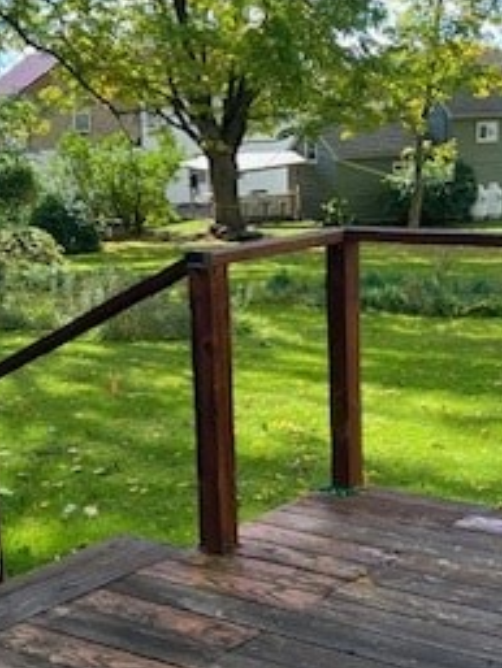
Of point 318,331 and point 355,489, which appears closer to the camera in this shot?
point 355,489

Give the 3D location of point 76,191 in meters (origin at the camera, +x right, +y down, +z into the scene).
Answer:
(-3.24, -2.61, 22.17)

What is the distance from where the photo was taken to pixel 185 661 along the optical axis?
2894 millimetres

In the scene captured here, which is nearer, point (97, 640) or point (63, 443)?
point (97, 640)

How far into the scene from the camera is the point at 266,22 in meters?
15.5

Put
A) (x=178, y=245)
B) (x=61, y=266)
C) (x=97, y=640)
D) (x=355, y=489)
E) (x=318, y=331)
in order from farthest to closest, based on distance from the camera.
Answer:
(x=178, y=245) → (x=61, y=266) → (x=318, y=331) → (x=355, y=489) → (x=97, y=640)

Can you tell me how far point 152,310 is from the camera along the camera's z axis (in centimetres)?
1149

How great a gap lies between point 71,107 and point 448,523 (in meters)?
15.3

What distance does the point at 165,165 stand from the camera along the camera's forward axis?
77.0 feet

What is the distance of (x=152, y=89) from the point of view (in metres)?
19.0

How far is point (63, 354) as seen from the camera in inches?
410

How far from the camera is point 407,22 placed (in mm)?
20640

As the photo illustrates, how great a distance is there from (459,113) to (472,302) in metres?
20.3

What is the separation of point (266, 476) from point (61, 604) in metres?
2.92

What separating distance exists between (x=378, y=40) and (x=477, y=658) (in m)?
14.6

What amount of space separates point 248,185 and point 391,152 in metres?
6.01

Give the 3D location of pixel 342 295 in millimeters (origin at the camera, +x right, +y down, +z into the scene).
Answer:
(315, -129, 4085)

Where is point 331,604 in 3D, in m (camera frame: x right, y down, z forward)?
(0.23, 0.76, 3.24)

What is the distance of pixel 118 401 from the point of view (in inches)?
328

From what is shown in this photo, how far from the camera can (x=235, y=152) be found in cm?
2169

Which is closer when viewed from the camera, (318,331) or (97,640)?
(97,640)

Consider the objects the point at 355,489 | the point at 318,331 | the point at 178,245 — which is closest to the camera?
the point at 355,489

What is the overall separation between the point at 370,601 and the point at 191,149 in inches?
1178
